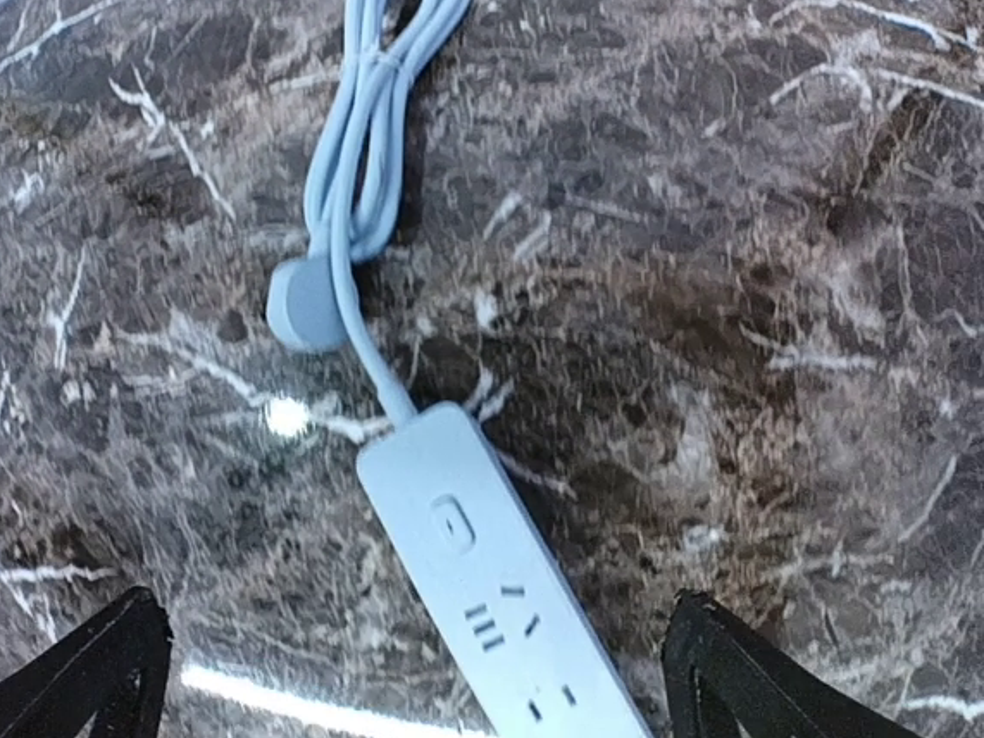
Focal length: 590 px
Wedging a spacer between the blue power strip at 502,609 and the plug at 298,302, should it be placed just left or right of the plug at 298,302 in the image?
right
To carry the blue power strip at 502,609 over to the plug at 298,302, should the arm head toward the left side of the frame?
yes
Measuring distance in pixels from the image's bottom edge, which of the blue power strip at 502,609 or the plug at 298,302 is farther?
the plug
